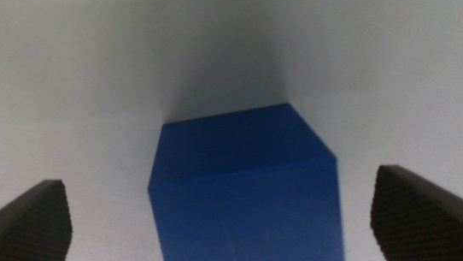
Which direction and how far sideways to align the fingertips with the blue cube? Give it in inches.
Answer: right by 0.2
